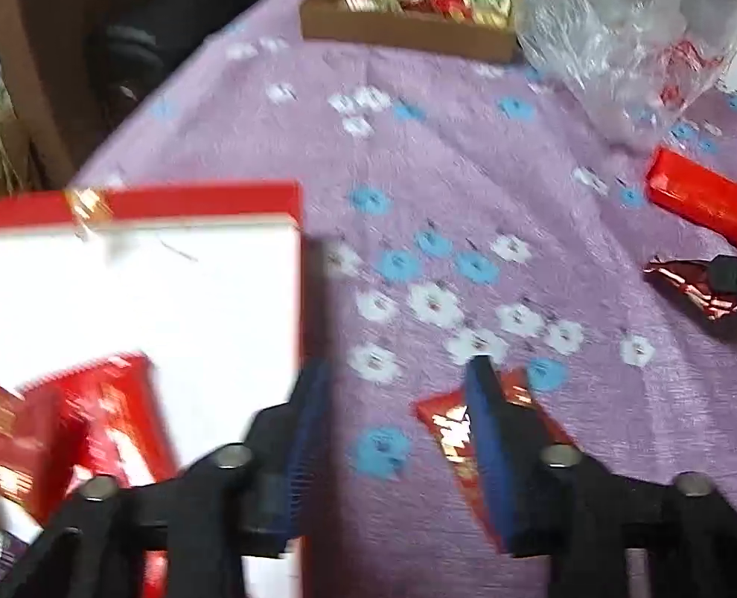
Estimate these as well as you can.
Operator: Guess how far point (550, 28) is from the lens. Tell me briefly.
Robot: It's 28.0 cm away.
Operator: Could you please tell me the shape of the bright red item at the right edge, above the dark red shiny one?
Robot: A long, bar-like block
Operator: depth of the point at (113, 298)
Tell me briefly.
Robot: The point at (113, 298) sits about 20.6 cm away.
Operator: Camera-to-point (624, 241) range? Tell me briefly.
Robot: 24.0 cm from the camera.
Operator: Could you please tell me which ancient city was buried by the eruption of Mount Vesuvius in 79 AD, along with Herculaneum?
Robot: The ancient Roman city of Pompeii was buried by that eruption.
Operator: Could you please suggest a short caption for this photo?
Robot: Gripper reaching over shiny red packets
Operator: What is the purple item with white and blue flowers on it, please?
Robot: A floral cloth
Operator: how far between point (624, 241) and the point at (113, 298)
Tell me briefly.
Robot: ~28.3 cm
